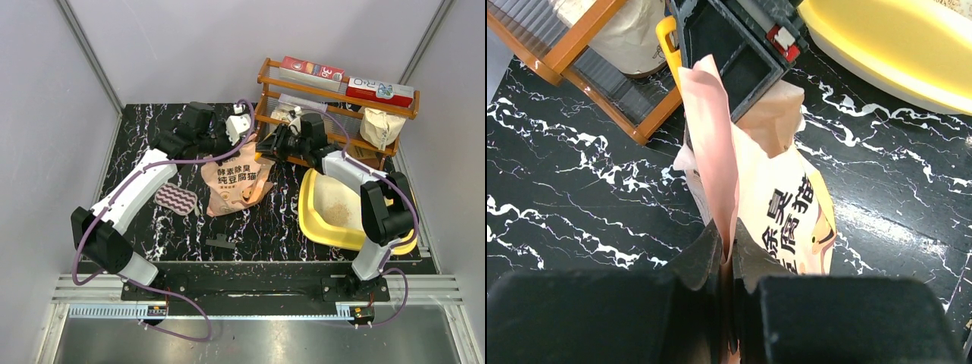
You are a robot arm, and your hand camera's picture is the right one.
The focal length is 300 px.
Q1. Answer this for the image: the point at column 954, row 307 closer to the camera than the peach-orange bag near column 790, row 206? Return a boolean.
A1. False

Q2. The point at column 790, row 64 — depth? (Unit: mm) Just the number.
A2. 162

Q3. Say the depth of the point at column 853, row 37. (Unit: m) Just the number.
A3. 0.300

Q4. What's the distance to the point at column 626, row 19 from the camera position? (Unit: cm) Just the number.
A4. 29.2

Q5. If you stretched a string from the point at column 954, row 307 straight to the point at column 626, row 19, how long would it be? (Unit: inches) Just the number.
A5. 19.1

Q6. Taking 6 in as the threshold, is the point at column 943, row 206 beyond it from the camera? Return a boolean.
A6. True

